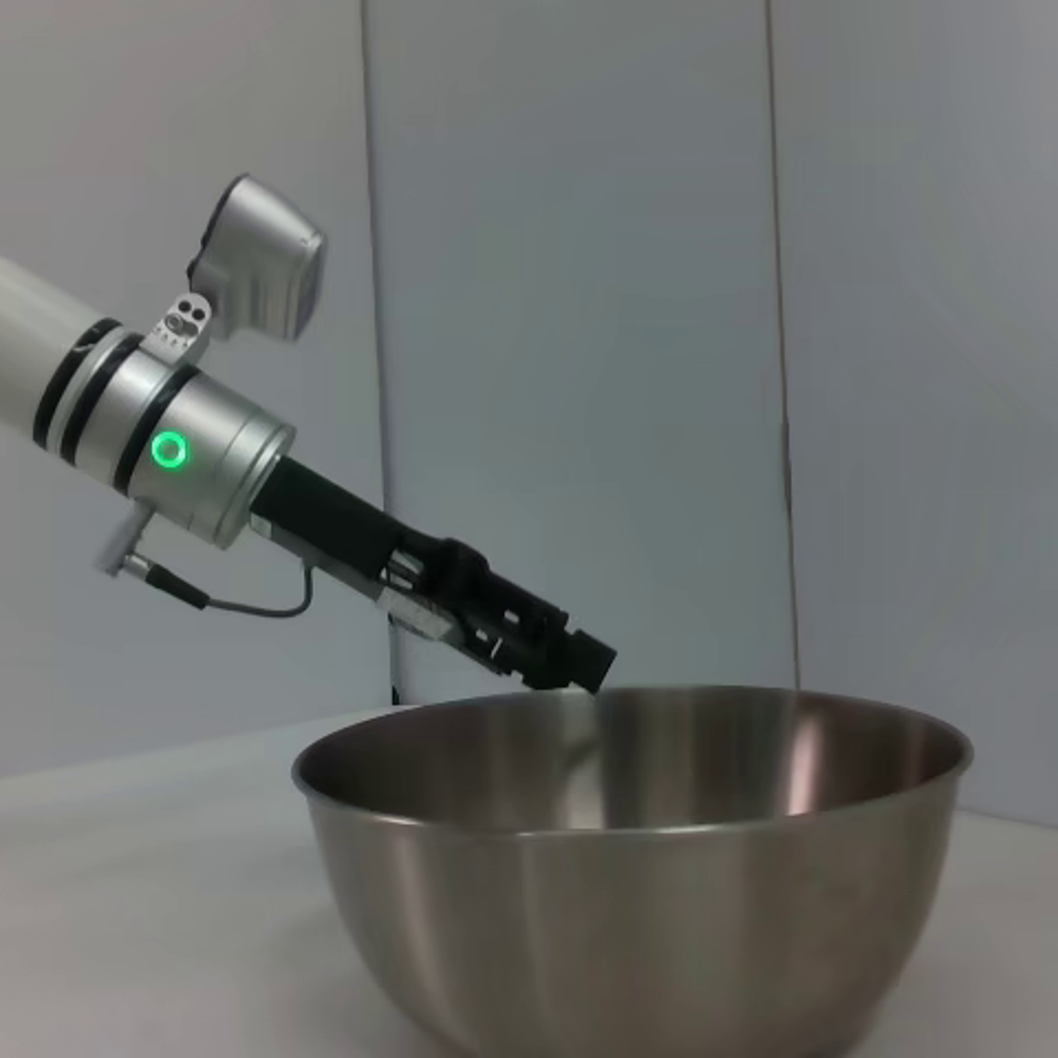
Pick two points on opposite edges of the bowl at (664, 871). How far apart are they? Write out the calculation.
True span ~ 17.6 cm
Opposite edges: (329, 872), (940, 872)
Apparent span = 940 - 329 = 611 px
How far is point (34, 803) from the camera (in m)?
0.819
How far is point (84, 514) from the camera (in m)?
0.941
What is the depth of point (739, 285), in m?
0.787
